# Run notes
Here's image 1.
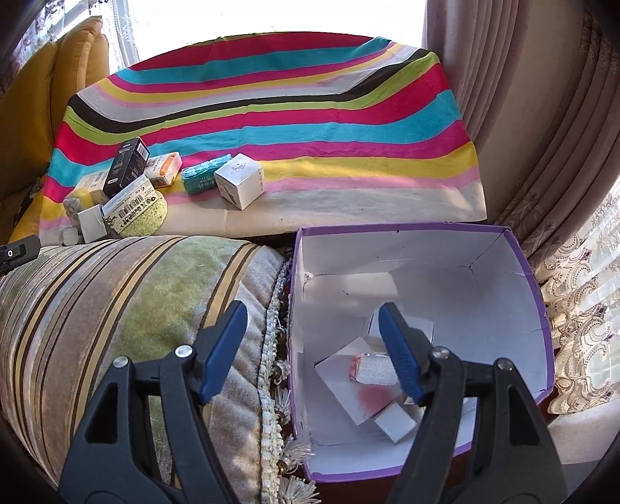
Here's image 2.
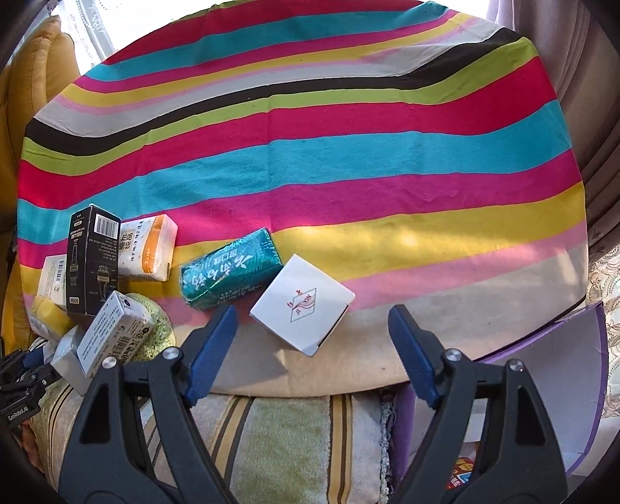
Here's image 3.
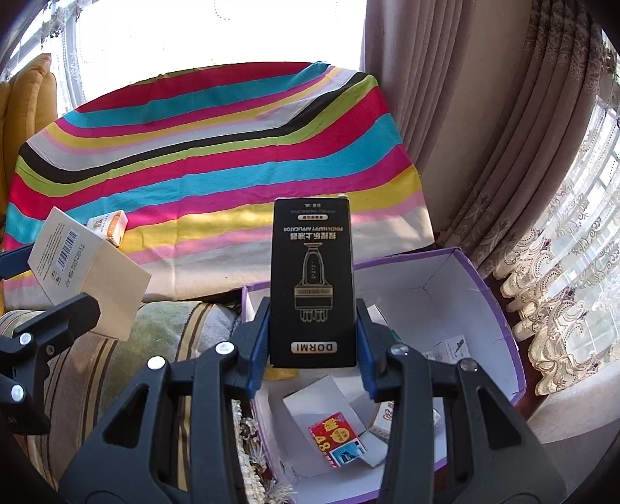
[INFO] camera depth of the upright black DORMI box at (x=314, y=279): 11 centimetres
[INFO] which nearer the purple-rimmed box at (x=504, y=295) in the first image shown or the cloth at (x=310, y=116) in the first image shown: the purple-rimmed box
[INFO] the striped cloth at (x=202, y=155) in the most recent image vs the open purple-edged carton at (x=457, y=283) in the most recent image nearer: the open purple-edged carton
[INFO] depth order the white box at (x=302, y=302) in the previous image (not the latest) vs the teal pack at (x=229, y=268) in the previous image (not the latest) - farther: the teal pack
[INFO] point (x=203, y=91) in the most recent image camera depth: 52 centimetres
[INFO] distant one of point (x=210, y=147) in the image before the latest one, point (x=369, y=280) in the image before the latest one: point (x=210, y=147) in the image before the latest one
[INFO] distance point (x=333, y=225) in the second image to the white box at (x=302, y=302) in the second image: 8 centimetres
